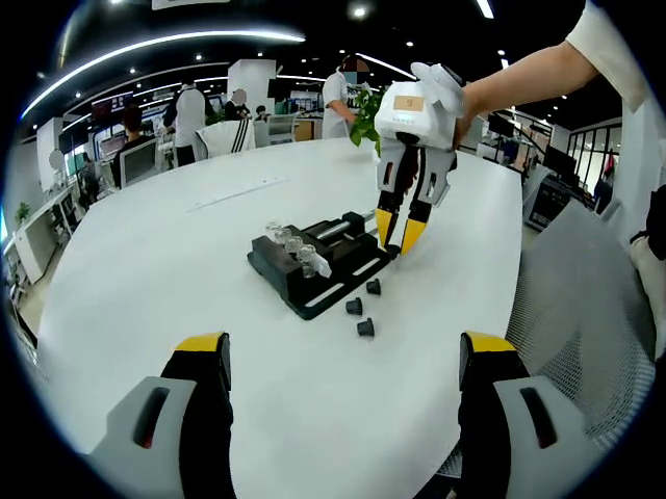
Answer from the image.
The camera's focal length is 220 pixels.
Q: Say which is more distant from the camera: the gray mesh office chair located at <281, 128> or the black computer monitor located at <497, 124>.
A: the black computer monitor
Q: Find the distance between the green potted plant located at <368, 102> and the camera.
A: 69.9 centimetres
